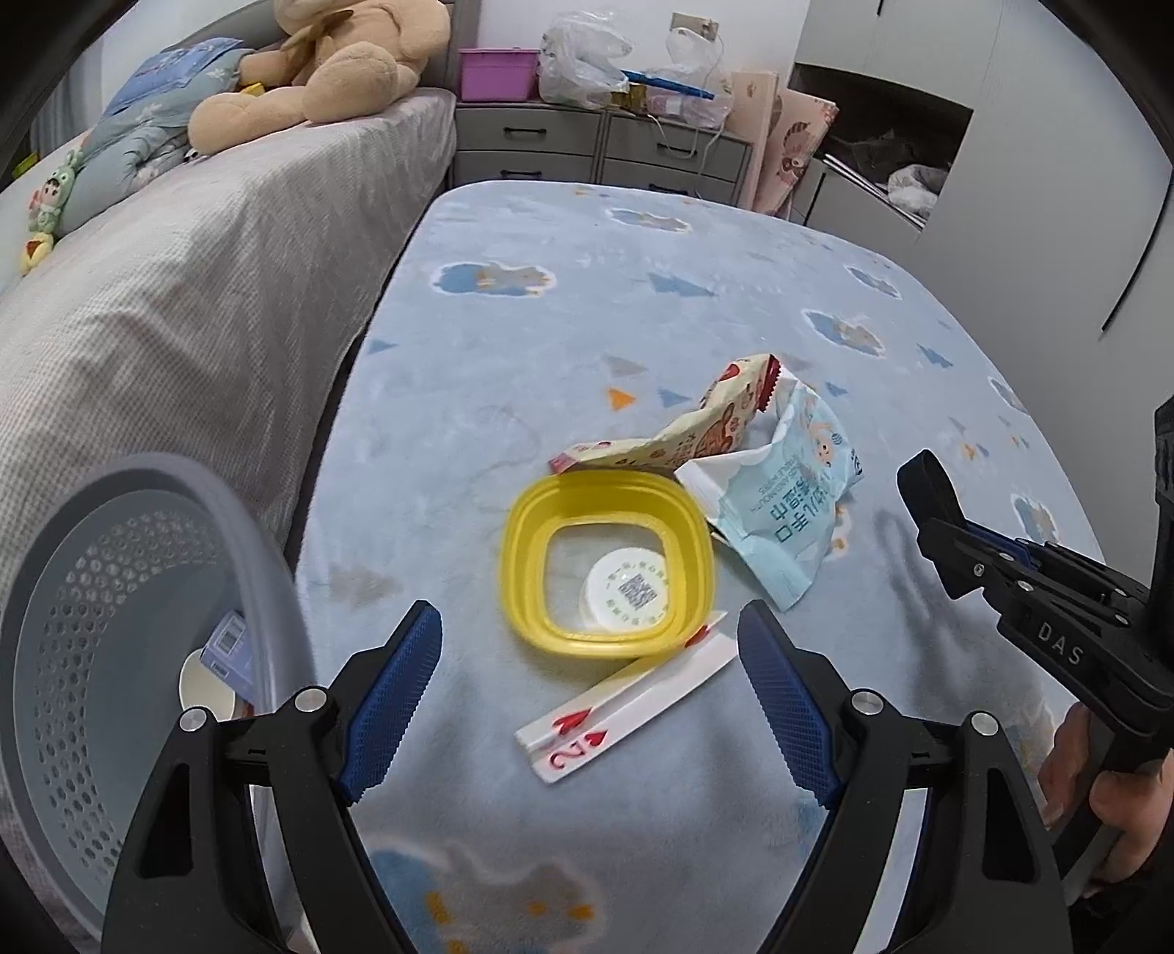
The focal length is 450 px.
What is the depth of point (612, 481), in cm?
17.2
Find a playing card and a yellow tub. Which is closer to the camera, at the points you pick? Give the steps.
Playing card: at (624, 698), depth ≈ 13.5 cm
Yellow tub: at (610, 566), depth ≈ 16.6 cm
Comparison: 13.5 < 16.6
Closer to the camera: playing card
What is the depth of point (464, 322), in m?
0.25
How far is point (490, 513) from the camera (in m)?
0.18
